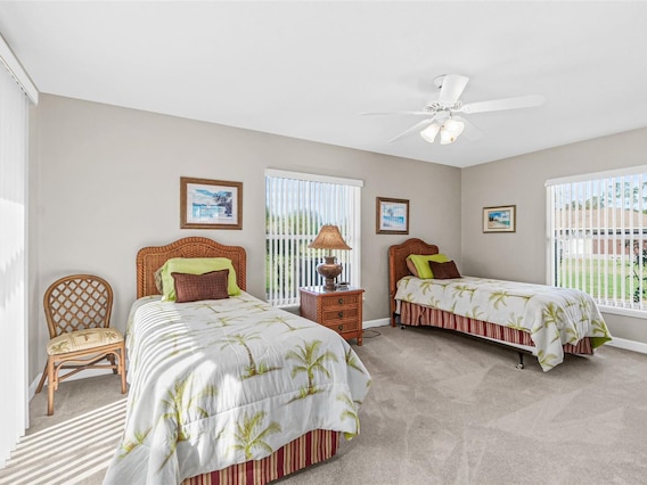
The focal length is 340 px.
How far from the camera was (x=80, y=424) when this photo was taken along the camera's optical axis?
7.79 feet

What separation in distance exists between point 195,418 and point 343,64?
2364 millimetres

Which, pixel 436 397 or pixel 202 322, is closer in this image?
pixel 202 322

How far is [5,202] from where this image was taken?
2.10m

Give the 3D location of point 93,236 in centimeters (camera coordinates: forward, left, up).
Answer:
(319, 211, 6)

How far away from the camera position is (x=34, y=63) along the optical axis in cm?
250

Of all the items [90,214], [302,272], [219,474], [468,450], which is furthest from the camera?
[302,272]

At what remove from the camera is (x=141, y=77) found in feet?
8.88

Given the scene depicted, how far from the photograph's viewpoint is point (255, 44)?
2.22 m

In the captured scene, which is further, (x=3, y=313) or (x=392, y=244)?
(x=392, y=244)

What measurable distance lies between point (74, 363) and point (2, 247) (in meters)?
1.54

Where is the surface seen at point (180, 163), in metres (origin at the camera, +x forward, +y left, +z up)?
(3.57, 1.48, 0.83)

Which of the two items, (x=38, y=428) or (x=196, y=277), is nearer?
(x=38, y=428)

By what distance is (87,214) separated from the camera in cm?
317

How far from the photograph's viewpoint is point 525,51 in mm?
2211

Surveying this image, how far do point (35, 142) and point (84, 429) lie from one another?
2329mm

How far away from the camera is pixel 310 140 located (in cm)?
431

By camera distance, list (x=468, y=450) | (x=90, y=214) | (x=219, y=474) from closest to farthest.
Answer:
1. (x=219, y=474)
2. (x=468, y=450)
3. (x=90, y=214)

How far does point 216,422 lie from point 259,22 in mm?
2152

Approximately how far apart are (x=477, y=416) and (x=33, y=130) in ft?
13.5

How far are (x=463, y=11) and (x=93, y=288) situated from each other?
3576 mm

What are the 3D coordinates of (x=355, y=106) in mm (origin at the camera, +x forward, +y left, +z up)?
(3183, -313, 1286)

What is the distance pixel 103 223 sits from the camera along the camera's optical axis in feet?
10.6
